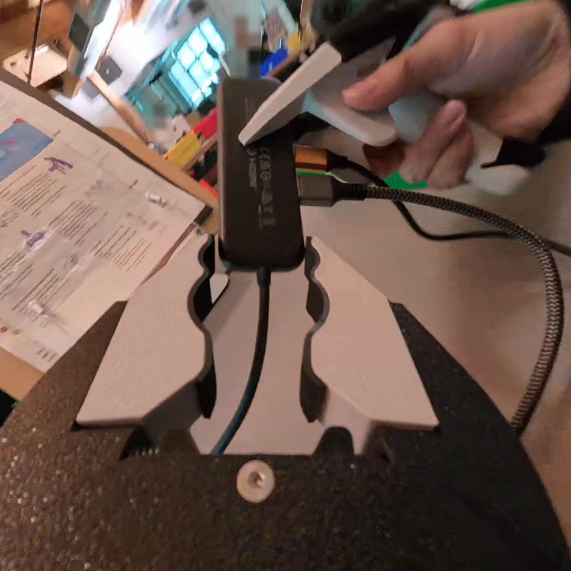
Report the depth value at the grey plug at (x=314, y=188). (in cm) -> approximately 15.3 cm
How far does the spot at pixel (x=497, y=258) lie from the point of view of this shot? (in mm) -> approximately 252 mm
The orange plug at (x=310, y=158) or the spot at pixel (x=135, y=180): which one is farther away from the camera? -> the spot at pixel (x=135, y=180)
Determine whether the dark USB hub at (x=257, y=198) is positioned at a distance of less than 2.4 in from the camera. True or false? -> false
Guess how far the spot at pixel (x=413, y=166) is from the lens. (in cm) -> approximately 19.2 cm
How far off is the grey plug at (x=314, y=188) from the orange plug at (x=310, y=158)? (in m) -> approximately 0.032 m
